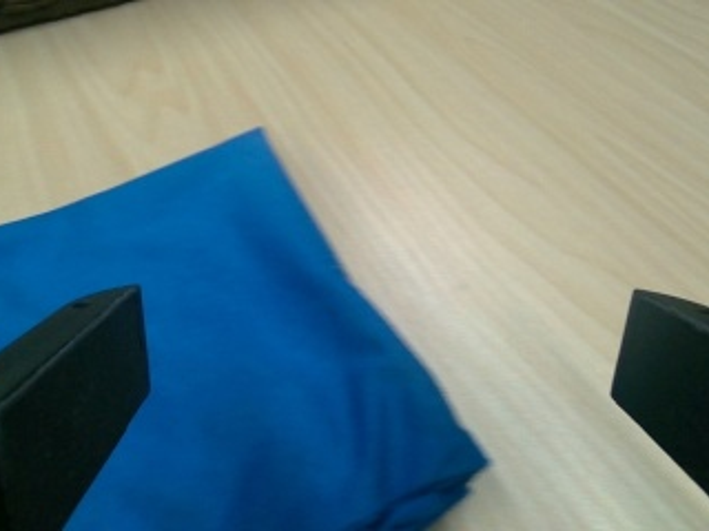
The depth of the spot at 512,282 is 18.4cm.
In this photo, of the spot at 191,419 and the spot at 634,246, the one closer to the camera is the spot at 191,419.
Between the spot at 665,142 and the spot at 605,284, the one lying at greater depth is the spot at 665,142.
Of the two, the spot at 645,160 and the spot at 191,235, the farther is the spot at 645,160.
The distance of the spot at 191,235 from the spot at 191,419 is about 6.8cm.
